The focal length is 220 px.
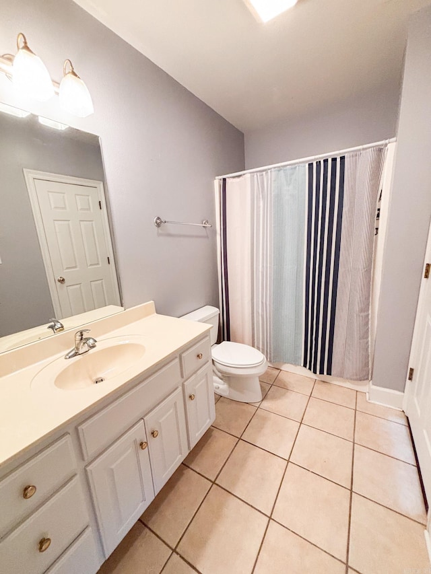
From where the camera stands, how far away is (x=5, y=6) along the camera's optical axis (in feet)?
2.82

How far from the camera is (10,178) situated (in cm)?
92

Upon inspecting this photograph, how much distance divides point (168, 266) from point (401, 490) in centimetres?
178

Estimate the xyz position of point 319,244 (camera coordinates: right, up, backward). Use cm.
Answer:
(77, 32, -167)

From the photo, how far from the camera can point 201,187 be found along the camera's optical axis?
1.90m

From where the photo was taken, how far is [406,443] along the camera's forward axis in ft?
4.33

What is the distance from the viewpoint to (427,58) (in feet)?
3.81

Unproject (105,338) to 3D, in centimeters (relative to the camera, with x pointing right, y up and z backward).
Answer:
(-59, -28, -121)

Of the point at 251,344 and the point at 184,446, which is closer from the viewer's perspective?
the point at 184,446

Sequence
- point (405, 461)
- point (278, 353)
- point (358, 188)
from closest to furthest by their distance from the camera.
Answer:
point (405, 461), point (358, 188), point (278, 353)

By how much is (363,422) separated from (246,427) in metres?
0.77

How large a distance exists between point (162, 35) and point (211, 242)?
1.32 metres

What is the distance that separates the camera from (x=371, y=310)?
1588 mm

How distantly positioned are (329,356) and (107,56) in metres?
2.38

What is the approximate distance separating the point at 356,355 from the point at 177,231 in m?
1.63

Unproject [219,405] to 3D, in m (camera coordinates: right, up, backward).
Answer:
(0.03, -0.90, -1.71)

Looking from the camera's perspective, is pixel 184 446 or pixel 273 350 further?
pixel 273 350

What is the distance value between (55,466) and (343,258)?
1.82 meters

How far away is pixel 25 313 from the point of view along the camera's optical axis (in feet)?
3.26

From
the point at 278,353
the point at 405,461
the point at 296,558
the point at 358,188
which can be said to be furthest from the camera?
the point at 278,353

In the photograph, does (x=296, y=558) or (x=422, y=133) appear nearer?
(x=296, y=558)

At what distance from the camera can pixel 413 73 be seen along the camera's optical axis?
1191 millimetres

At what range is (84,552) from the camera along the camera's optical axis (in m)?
0.73
